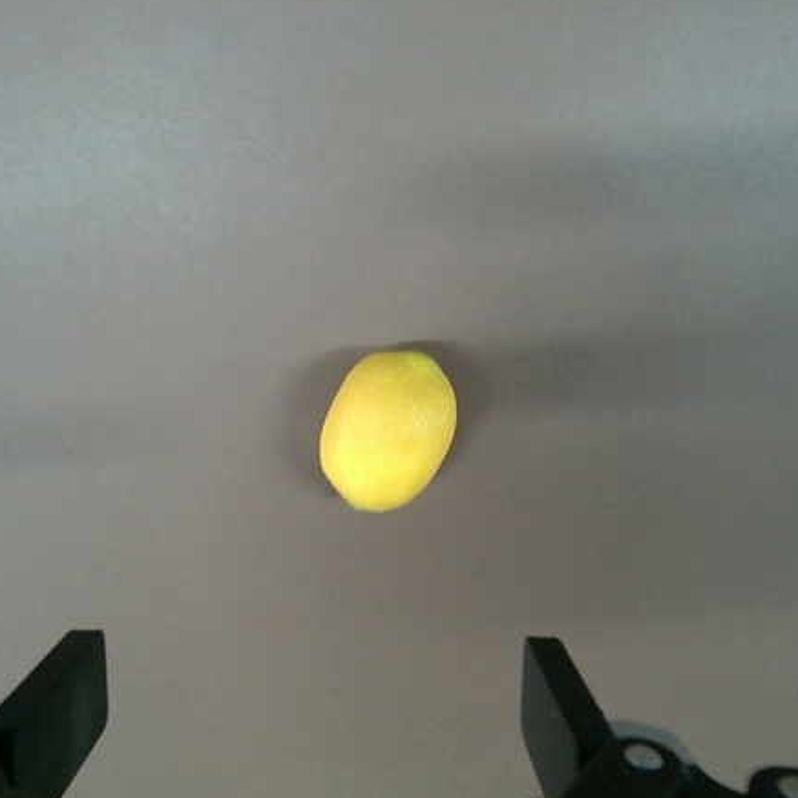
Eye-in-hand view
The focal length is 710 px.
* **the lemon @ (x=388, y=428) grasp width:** 2.4 inches
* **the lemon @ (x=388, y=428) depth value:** 12.8 inches
